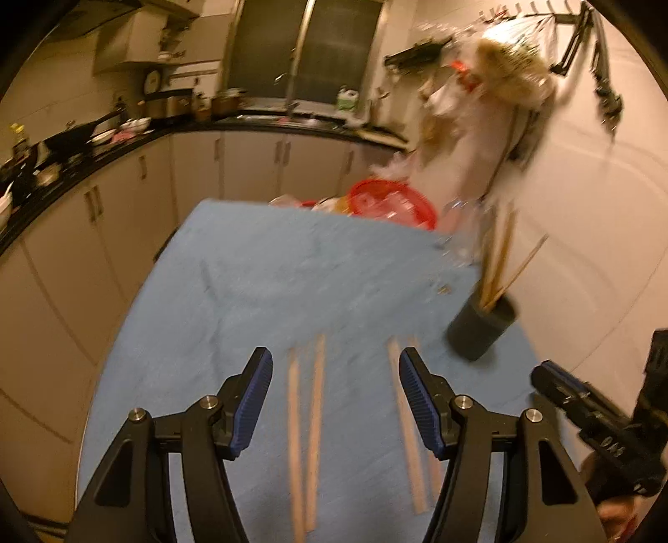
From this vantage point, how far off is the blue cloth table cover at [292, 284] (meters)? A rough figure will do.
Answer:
0.38
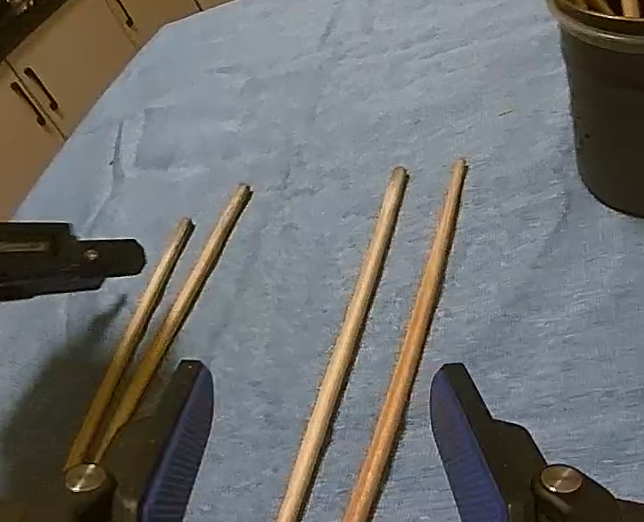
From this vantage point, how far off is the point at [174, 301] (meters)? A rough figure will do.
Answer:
0.29
